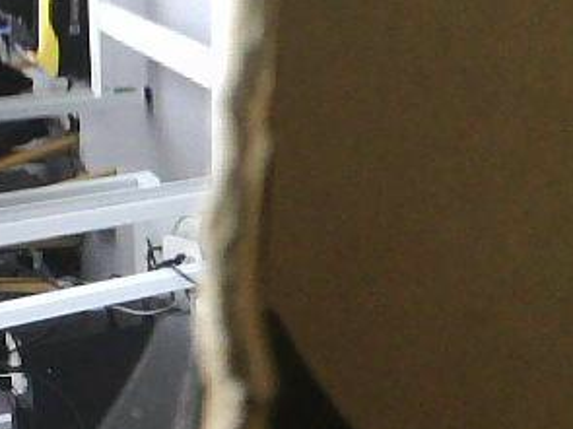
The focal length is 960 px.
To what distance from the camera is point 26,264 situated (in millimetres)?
3541

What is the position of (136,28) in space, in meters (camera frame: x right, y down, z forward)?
(-0.418, -0.523, 2.638)

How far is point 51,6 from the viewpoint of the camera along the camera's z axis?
3.13m

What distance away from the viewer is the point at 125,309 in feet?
7.39

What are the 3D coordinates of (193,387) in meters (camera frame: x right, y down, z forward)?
(-0.009, 0.017, 0.098)

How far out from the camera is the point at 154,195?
219.3 cm

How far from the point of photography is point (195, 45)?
92.56 inches

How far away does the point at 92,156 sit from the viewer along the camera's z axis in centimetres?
347.6

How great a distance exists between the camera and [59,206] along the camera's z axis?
216.3 cm

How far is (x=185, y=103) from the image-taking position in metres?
2.67

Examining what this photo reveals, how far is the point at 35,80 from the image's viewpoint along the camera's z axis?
3527 mm
